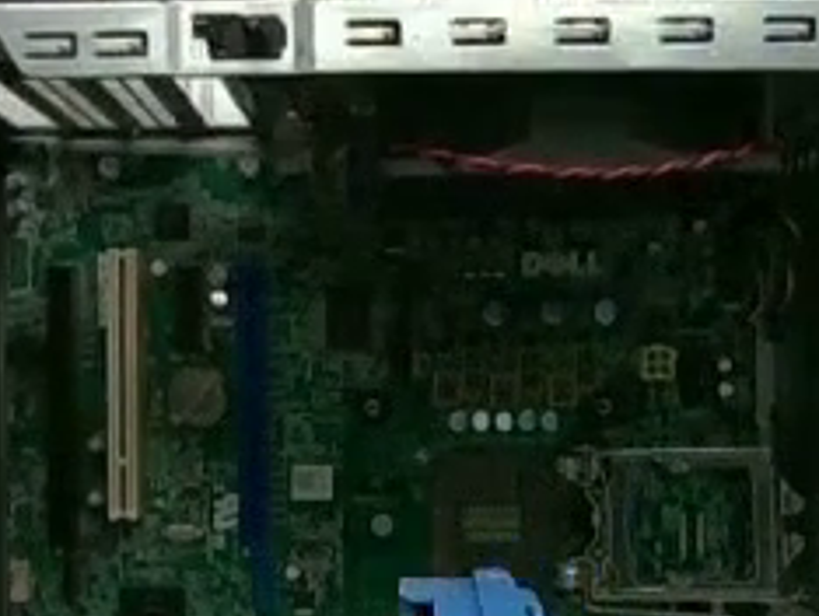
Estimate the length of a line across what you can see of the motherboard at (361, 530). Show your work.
Physical size ≈ 24.3 cm
Endpoints: (12, 530), (778, 530)
Apparent size = 778 - 12 = 766 px
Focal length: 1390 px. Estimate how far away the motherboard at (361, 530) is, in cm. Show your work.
Depth = focal length × physical size / apparent size = 1390 × 24.3 / 766 = 44.1 cm
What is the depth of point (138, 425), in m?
0.434
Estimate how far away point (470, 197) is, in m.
0.443
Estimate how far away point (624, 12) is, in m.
0.291
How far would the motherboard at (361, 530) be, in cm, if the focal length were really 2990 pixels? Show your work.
Depth = focal length × physical size / apparent size = 2990 × 24.3 / 766 = 94.9 cm
